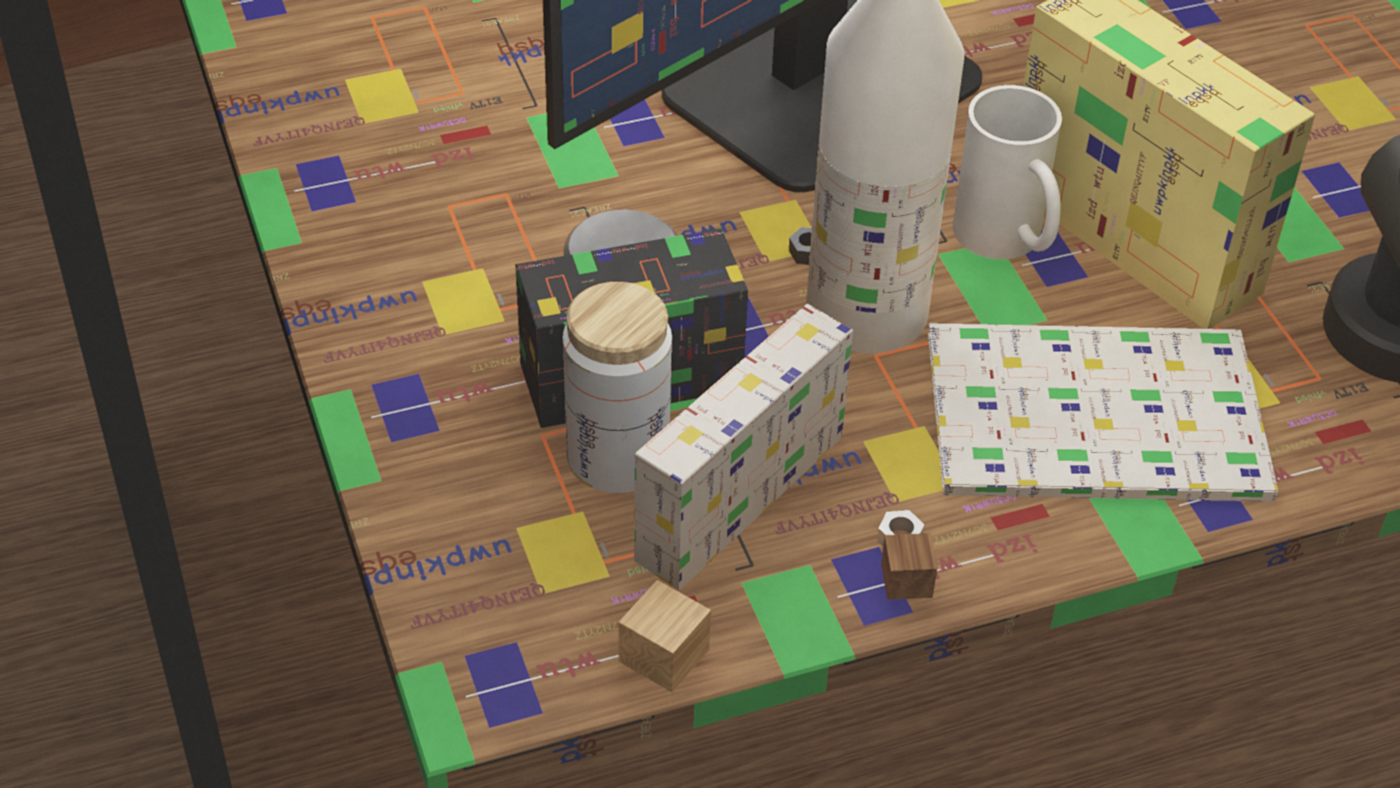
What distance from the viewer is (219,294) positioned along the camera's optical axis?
108.90 inches

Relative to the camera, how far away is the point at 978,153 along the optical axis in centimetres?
156.0

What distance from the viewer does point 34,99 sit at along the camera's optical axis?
2.836 ft

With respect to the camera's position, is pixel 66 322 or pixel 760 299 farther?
pixel 66 322

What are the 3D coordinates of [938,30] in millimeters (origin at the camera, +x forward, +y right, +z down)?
(1377, 149, -228)

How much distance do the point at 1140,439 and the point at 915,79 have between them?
0.980 ft

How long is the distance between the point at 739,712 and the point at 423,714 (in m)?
0.195

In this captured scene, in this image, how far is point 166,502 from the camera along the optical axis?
2529 mm

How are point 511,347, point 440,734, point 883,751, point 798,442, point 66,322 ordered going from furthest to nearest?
1. point 66,322
2. point 883,751
3. point 511,347
4. point 798,442
5. point 440,734

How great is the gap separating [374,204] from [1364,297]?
2.366 feet

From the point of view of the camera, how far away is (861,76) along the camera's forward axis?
54.41 inches

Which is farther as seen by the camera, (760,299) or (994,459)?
(760,299)

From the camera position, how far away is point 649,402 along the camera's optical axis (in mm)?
1392

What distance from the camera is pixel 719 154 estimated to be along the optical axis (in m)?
1.692

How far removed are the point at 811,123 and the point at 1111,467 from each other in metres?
0.399

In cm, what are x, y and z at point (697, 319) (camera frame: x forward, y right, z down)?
(145.6, -0.2, -4.9)

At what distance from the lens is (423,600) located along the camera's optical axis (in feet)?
4.553
